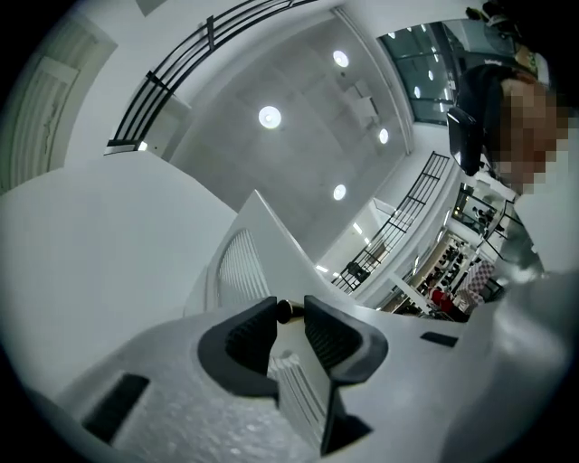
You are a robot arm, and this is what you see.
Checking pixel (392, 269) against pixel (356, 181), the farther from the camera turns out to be pixel (356, 181).
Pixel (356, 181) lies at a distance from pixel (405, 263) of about 12.3 feet.
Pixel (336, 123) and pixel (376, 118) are 6.0 feet apart.
